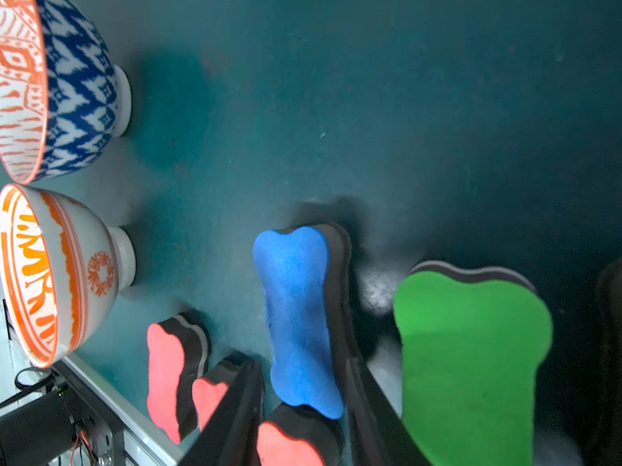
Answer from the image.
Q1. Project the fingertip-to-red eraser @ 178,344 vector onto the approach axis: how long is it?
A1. 5.2 centimetres

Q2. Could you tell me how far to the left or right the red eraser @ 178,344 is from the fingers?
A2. 7.4 centimetres to the left

